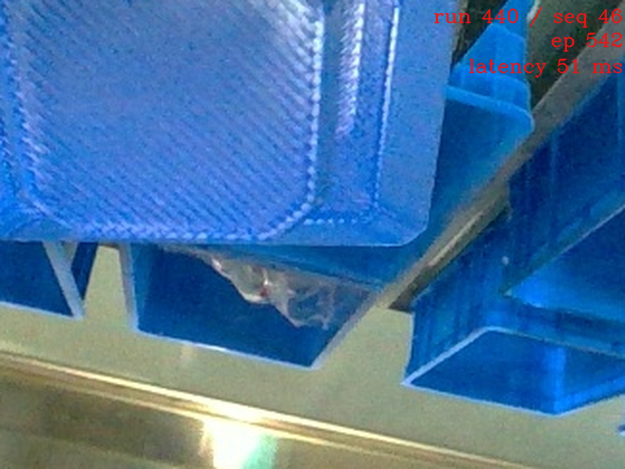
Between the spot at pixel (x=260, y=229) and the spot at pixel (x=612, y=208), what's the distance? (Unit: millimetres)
713 millimeters

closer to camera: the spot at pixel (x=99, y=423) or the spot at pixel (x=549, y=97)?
the spot at pixel (x=99, y=423)

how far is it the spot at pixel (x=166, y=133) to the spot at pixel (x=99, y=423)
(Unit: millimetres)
297 millimeters

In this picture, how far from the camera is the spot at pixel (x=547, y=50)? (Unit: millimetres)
795 millimeters

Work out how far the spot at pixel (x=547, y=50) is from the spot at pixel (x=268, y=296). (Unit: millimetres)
602 millimeters

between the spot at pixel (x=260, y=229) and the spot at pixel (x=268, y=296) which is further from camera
the spot at pixel (x=268, y=296)

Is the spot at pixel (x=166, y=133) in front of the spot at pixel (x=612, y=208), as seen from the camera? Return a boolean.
true

